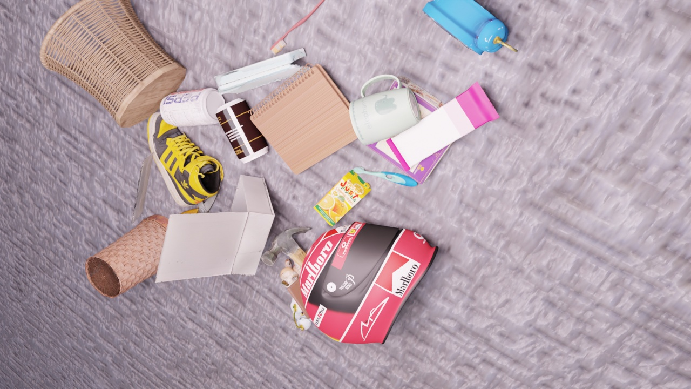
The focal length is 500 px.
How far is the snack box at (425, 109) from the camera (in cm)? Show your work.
Opposite edges: (402, 77), (419, 184)
Real size ≈ 20.0 cm
Apparent size = √((419 − 402)² + (184 − 77)²) = 108 px
Distance from the camera = focal length × real size ÷ apparent size = 500 × 20.0 ÷ 108 = 92.6 cm
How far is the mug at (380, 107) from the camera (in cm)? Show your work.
Opposite edges: (350, 119), (414, 95)
Real size ≈ 11.9 cm
Apparent size = √((414 − 350)² + (119 − 95)²) = 68 px
Distance from the camera = focal length × real size ÷ apparent size = 500 × 11.9 ÷ 68 = 87.5 cm
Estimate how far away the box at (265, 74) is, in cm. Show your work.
Opposite edges: (217, 84), (306, 55)
Real size ≈ 18.8 cm
Apparent size = √((306 − 217)² + (84 − 55)²) = 94 px
Distance from the camera = focal length × real size ÷ apparent size = 500 × 18.8 ÷ 94 = 100.0 cm
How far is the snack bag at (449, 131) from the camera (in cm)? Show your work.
Opposite edges: (396, 157), (489, 98)
Real size ≈ 19.1 cm
Apparent size = √((489 − 396)² + (157 − 98)²) = 110 px
Distance from the camera = focal length × real size ÷ apparent size = 500 × 19.1 ÷ 110 = 86.8 cm
